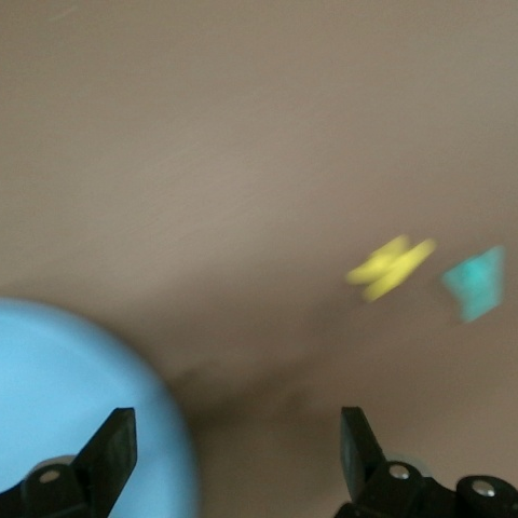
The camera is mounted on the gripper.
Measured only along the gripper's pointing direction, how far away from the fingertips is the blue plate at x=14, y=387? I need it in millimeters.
45 millimeters more.
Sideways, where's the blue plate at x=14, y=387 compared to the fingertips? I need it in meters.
That's 0.116 meters to the left.
